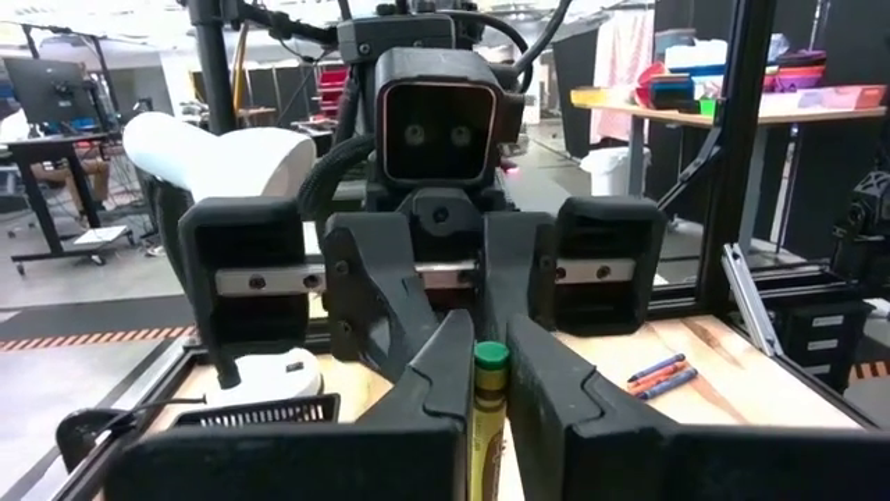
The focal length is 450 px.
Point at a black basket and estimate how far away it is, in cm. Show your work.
Position in the image: (308, 409)
Endpoints: (174, 425), (338, 406)
Size in pixels = √((338 - 174)² + (425 - 406)²) = 165 px
Real size ≈ 15.5 cm
Distance = focal length · real size / size in pixels = 450 · 15.5 / 165 = 42.3 cm
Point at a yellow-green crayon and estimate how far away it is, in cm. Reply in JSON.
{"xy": [492, 354], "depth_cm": 9.7}
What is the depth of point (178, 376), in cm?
56.1
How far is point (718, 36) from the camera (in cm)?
271.4
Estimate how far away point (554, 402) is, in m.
0.066
